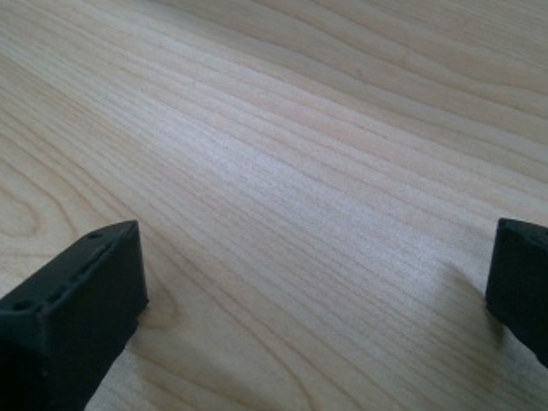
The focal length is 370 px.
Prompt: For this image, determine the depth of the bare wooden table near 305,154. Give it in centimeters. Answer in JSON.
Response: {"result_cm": 11.9}

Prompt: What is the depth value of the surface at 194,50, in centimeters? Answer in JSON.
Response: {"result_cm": 13.9}

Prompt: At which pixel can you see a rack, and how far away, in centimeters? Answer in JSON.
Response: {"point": null, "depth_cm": null}

